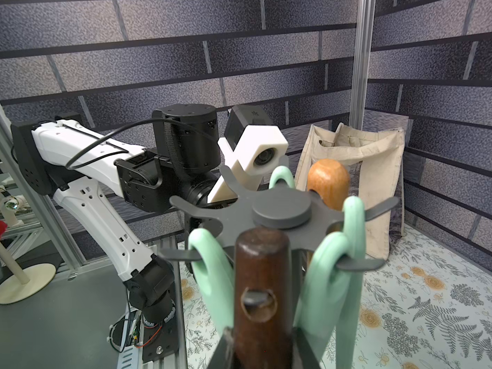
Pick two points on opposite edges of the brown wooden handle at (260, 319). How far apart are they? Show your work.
Physical size: about 2.0 cm
Edge pixels: (234, 319), (292, 320)
Size in pixels = sqrt((292 - 234)^2 + (320 - 319)^2) = 58 px
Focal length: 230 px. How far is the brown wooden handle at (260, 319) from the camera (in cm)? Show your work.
Depth = focal length * physical size / size in pixels = 230 * 2.0 / 58 = 7.9 cm
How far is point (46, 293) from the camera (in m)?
0.643
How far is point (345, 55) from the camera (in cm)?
77.9
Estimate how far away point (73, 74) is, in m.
0.547
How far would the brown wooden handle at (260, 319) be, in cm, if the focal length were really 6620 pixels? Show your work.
Depth = focal length * physical size / size in pixels = 6620 * 2.0 / 58 = 228.3 cm
